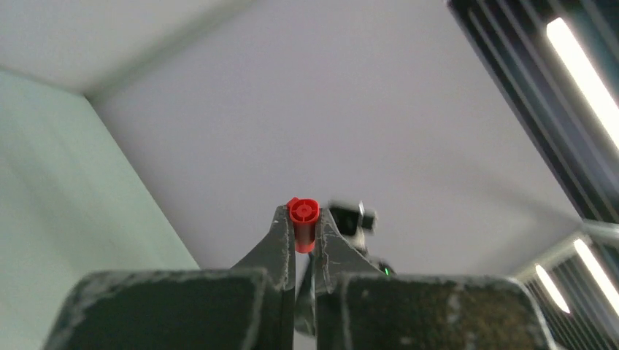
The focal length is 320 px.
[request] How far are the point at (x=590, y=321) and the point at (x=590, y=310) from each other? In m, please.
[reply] 0.110 m.
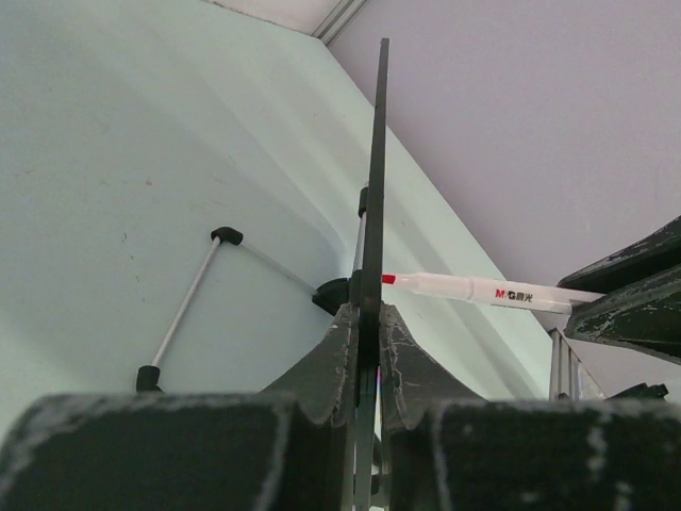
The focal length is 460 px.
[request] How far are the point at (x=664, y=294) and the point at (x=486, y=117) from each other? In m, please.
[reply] 0.716 m.
